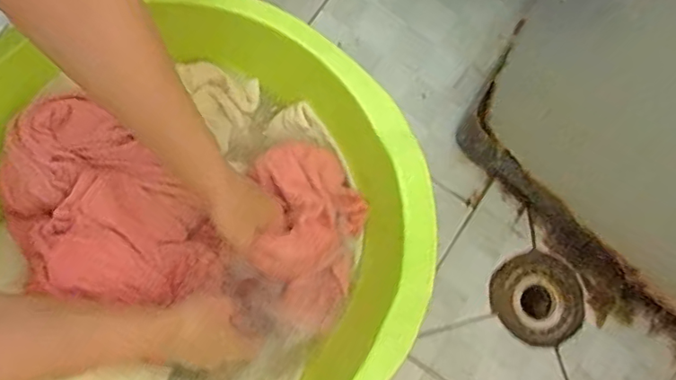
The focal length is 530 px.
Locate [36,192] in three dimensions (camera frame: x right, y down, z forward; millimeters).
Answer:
(-281, 3, 472)

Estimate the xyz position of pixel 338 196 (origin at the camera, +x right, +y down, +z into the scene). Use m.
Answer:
(-0.001, 0.006, 0.546)

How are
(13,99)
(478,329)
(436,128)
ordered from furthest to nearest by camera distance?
(436,128), (478,329), (13,99)

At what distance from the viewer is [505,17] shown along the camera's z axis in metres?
0.67

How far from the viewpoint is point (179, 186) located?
53.5 centimetres

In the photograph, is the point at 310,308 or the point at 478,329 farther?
the point at 478,329

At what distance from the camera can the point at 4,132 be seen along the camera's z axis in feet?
1.54

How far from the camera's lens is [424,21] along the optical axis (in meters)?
0.71

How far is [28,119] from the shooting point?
464mm

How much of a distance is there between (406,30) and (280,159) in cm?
29.4

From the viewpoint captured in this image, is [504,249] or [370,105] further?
[504,249]

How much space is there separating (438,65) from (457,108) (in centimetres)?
6.3

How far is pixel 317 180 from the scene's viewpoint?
21.52 inches

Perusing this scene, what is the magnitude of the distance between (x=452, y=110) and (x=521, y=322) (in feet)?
0.89

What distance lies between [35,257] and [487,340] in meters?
0.48

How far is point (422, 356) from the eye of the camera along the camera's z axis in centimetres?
61.8

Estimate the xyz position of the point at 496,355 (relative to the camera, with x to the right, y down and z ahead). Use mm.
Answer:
(179, 187, 625)

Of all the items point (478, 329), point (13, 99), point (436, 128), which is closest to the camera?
point (13, 99)

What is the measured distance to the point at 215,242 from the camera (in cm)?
54.5

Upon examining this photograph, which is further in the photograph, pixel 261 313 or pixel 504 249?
pixel 504 249

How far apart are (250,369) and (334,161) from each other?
22.5 centimetres

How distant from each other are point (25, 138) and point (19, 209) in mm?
67

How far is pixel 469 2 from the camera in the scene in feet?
2.25
